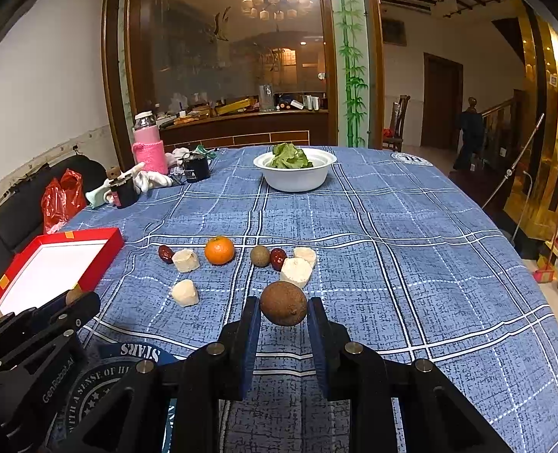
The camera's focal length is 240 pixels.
Judging by depth only, is the point at <391, 383> nearer to the viewer than the point at <386, 293>? Yes or no? -> Yes.
Work out how far the point at <378, 169> is from the camera's viewpoint. Tell me briefly. -> About 491 millimeters from the camera.
How far into the scene is the point at <341, 424>, counting from the camera? Tell me briefly. -> Depth: 106 millimeters.
What is the distance between the camera and the point at <317, 338>? Tell me briefly. -> Estimated at 84 millimeters.
At what distance from the camera does the point at <283, 57> appear? Tell me briefly. -> Depth: 1101 millimeters.
What's the distance from my viewpoint to the point at <164, 163>? Tell me briefly. -> Looks like 555 millimeters.
What's the 3D distance the point at <283, 57> to the point at <164, 163>? Tell me briefly. -> Close to 1022 millimeters.
